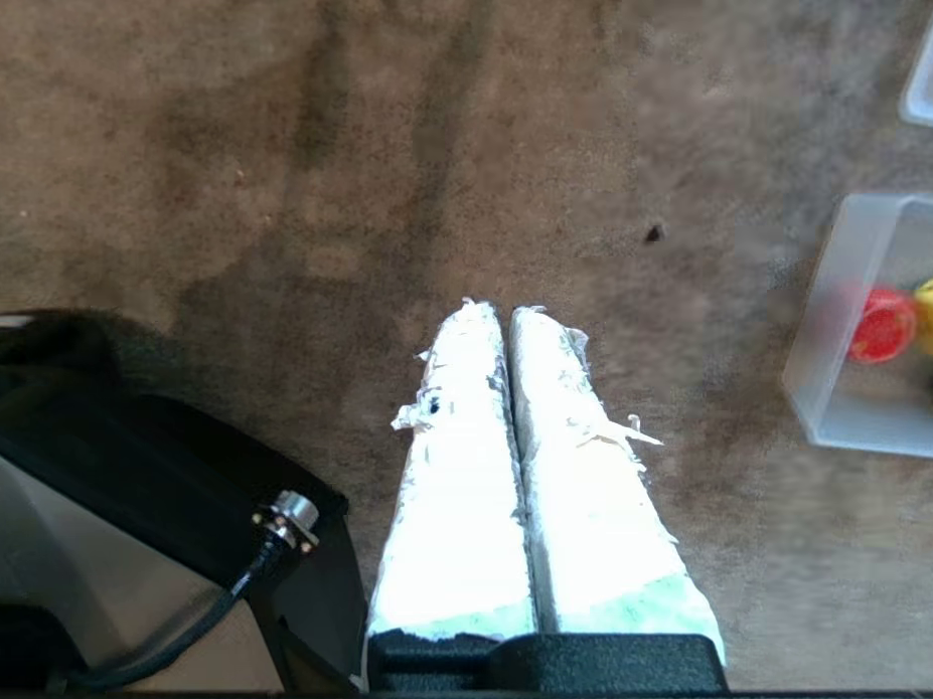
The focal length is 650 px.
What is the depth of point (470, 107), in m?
0.446
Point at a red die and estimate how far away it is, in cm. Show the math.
Pixel: (882, 325)
Edge pixels: (874, 363), (898, 291)
Span in the image = sqrt((898 - 874)**2 + (363 - 291)**2) = 76 px
True span ~ 5.1 cm
Distance = focal length * true span / span in the image = 650 * 5.1 / 76 = 43.6 cm
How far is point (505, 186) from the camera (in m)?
0.465
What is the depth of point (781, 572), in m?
0.594
